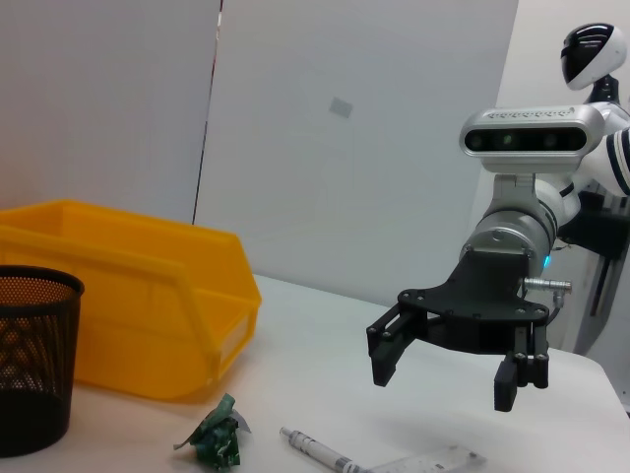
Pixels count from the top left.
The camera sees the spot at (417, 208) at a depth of 84.6 cm.
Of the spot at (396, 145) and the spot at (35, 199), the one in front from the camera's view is the spot at (35, 199).
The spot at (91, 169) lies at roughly 66.3 cm from the camera.
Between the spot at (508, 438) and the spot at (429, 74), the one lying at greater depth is the spot at (429, 74).
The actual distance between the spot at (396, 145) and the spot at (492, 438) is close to 43.7 cm.
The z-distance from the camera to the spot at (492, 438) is 52.6 cm.
